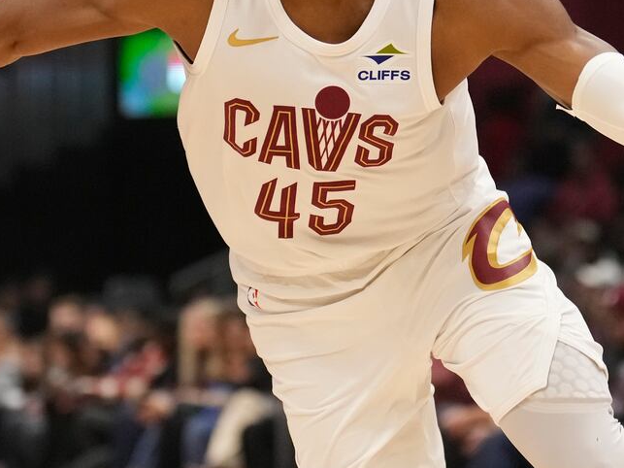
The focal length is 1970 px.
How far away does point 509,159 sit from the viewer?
1720 cm

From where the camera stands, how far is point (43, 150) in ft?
61.9

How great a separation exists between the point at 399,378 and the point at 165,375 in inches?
337

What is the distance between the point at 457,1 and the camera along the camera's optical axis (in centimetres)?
431

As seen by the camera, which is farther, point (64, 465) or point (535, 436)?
point (64, 465)

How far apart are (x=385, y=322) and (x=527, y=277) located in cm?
34

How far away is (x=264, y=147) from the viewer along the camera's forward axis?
4.37 m

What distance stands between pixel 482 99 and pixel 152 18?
1346cm

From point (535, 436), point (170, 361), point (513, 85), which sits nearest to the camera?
point (535, 436)

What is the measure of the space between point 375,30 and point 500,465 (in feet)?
19.0

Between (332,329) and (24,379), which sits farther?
(24,379)

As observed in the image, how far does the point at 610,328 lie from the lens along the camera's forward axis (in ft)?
34.6

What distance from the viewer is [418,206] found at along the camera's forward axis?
176 inches

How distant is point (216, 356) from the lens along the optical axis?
12354mm

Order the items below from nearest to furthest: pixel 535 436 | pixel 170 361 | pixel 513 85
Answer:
1. pixel 535 436
2. pixel 170 361
3. pixel 513 85

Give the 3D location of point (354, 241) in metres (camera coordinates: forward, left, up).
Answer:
(4.47, -0.10, -0.02)

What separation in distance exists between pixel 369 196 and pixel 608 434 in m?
0.74

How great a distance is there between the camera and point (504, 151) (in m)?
17.3

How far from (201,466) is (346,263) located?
766 cm

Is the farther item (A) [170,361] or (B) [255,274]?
(A) [170,361]

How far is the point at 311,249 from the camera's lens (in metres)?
4.46

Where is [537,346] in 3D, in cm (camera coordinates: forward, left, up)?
(432, -49, -24)

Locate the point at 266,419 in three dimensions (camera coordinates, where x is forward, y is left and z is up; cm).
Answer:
(1152, 26, -108)
